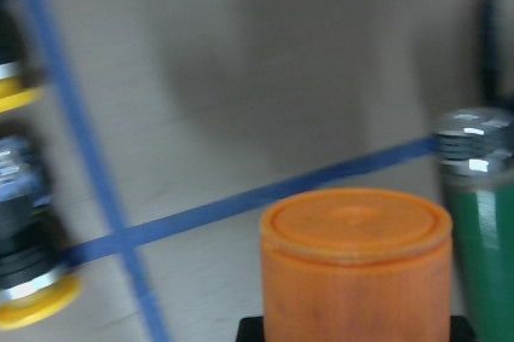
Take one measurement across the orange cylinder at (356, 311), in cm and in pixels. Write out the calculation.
Physical size ≈ 4.2 cm
Endpoints: (265, 311), (449, 311)
Size in the image = 449 − 265 = 184 px
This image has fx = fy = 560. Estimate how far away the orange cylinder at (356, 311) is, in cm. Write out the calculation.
Distance from the camera = focal length × physical size / size in the image = 560 × 4.2 / 184 = 12.8 cm
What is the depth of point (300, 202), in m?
0.148
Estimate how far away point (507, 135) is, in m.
0.214
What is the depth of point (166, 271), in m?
0.278
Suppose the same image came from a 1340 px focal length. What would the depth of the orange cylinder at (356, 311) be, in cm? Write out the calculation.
Distance from the camera = focal length × physical size / size in the image = 1340 × 4.2 / 184 = 30.6 cm
